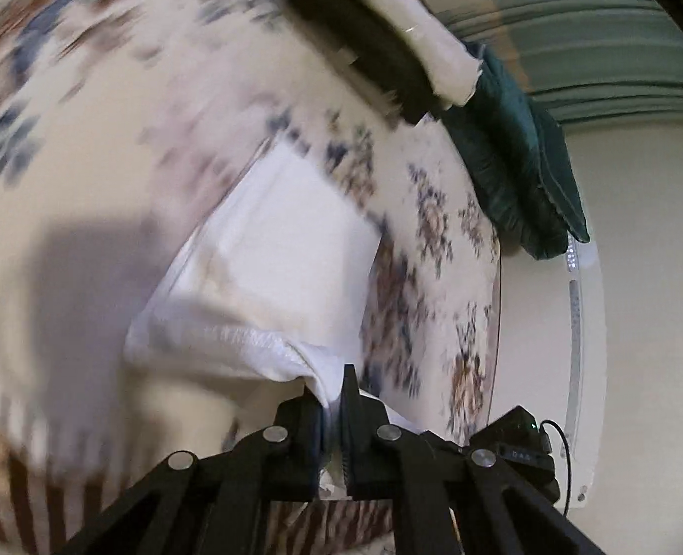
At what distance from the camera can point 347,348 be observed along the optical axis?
0.350 meters

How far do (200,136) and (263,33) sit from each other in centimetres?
19.9

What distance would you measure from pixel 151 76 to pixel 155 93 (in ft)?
0.070

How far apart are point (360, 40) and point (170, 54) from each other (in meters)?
0.253

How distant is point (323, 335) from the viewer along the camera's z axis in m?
0.322

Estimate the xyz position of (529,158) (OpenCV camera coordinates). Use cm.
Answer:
(53.6, -34.3, 70.5)

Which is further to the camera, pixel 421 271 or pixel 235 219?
pixel 421 271

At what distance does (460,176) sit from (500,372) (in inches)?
27.41

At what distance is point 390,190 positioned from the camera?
1.563 feet

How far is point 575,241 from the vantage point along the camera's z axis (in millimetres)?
977

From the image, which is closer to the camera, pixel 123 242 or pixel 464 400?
pixel 123 242

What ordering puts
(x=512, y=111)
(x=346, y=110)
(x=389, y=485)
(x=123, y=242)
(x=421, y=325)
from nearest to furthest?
(x=389, y=485) < (x=123, y=242) < (x=346, y=110) < (x=421, y=325) < (x=512, y=111)

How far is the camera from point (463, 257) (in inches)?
28.41

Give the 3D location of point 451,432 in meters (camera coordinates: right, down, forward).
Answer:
(0.254, 0.347, 0.601)

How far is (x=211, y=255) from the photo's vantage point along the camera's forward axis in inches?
9.14

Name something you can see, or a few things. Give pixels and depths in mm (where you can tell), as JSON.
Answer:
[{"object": "floral bedspread", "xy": [76, 103]}, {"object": "floral cloth", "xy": [51, 69]}, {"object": "white garment", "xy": [285, 233], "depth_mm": 297}]

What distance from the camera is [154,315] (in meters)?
0.178

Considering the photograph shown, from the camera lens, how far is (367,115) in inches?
17.86
